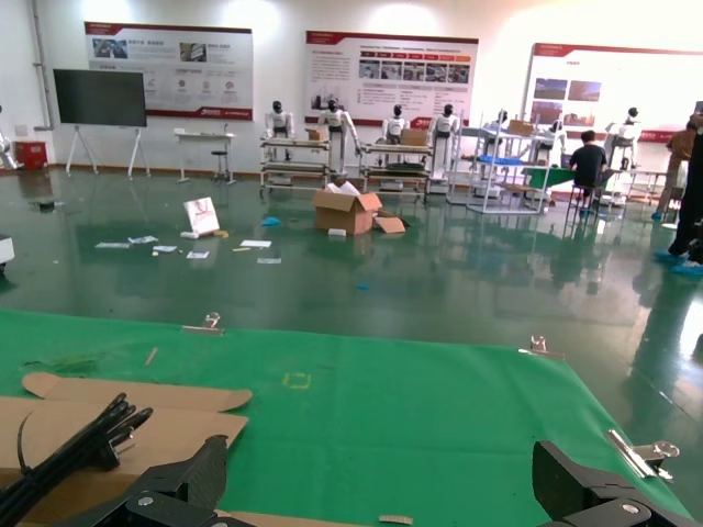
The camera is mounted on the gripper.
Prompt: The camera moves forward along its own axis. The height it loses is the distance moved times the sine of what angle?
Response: 17 degrees

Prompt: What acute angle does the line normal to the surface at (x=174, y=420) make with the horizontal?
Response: 79 degrees

